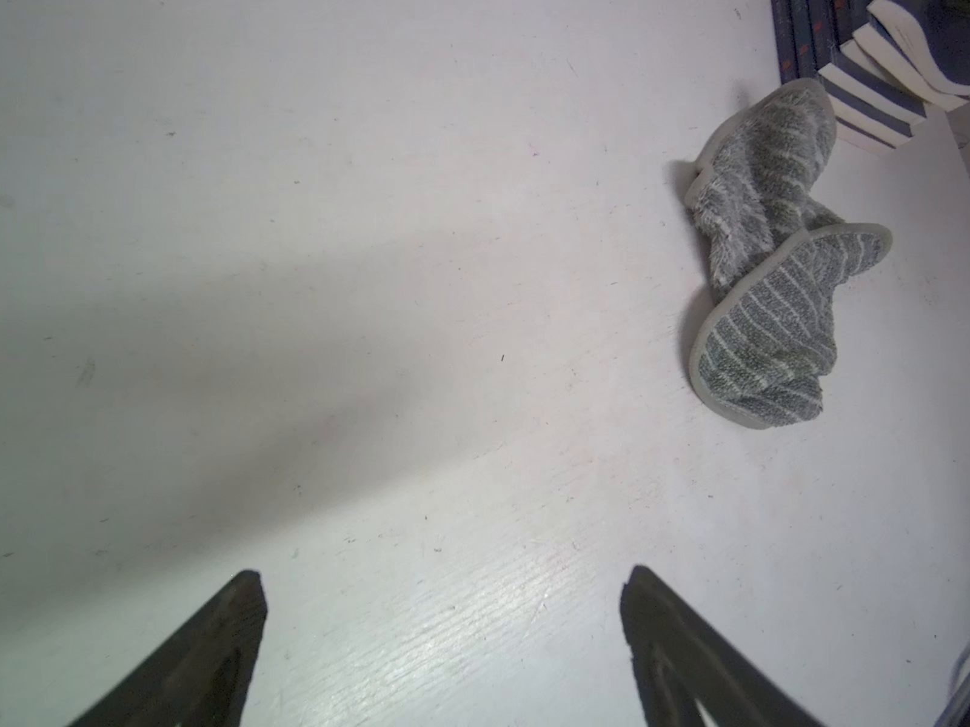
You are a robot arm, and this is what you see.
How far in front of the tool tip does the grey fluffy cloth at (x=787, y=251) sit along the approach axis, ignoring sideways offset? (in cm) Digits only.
19.7
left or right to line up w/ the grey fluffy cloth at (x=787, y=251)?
right
